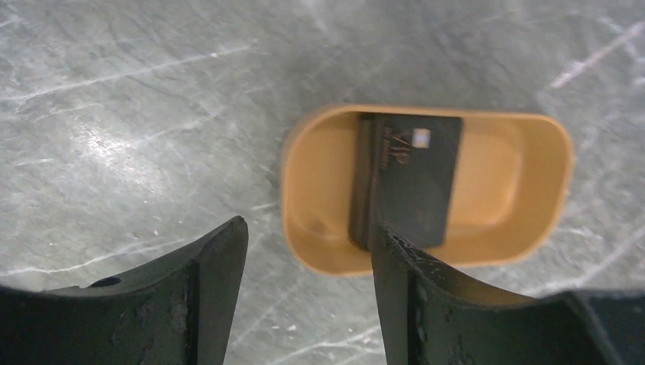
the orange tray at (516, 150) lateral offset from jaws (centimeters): 15.0 to the right
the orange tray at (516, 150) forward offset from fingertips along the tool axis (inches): 3.7
